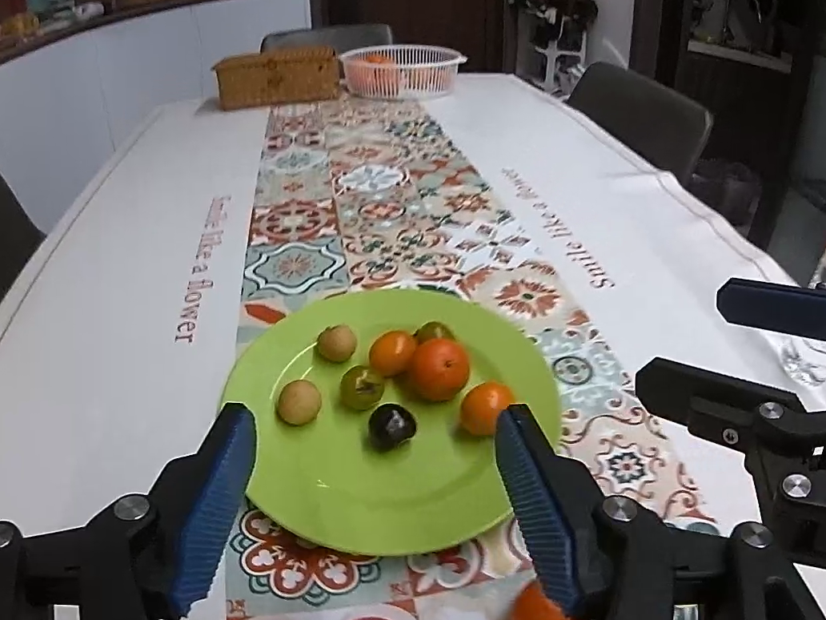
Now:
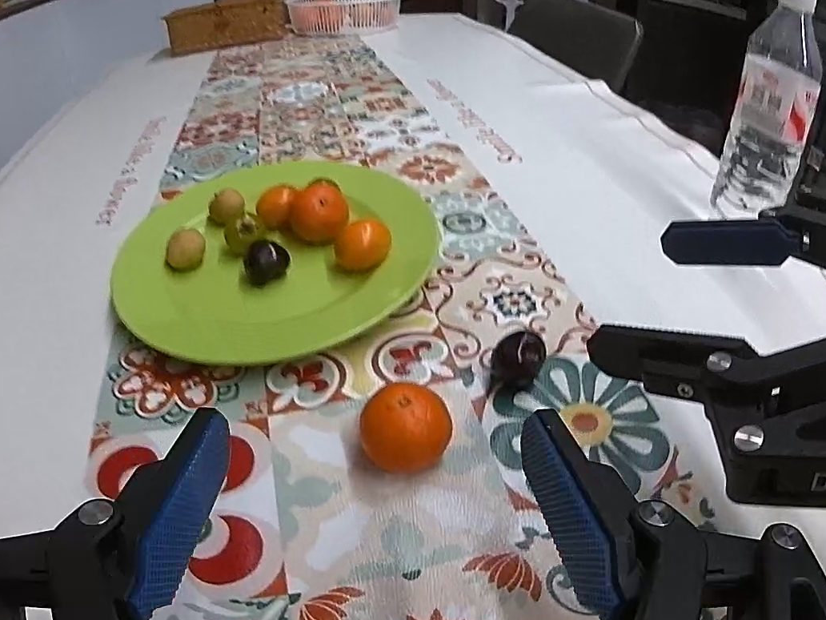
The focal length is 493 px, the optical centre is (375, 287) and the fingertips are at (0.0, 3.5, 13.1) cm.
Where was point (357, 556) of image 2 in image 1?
out of view
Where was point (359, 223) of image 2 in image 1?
[485, 387]
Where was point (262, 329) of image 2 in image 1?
[398, 510]
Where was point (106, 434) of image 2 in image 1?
[243, 613]
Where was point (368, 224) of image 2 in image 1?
[494, 388]
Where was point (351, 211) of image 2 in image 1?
[472, 368]
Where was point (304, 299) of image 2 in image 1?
[434, 473]
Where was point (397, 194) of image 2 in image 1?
[511, 341]
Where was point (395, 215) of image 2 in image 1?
[513, 369]
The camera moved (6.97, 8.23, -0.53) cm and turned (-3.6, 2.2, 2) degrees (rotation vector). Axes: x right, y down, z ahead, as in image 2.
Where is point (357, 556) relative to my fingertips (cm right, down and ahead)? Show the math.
Same point in image 1: out of view, so can't triangulate
Depth: about 17.7 cm
Right of the camera: about -0.7 cm
Down from the camera: about 10.8 cm
From the fingertips = (right, down, depth) - fingertips = (-0.7, 10.8, 17.7) - (0.0, 3.5, 13.1) = (-0.7, 7.3, 4.6) cm
Between the fingers? no
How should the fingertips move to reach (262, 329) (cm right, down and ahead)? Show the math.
Same point in image 1: (398, 510)
Lens distortion: too large to triangulate
Depth: about 26.5 cm
Right of the camera = (x - centre x) * depth / focal length = (262 - 375) * 26.5 / 493 = -6.1 cm
Down from the camera = (y - centre y) * depth / focal length = (329 - 287) * 26.5 / 493 = 2.3 cm
From the fingertips = (right, down, depth) - fingertips = (-6.1, 2.3, 26.5) - (0.0, 3.5, 13.1) = (-6.1, -1.2, 13.4) cm
Between the fingers? no
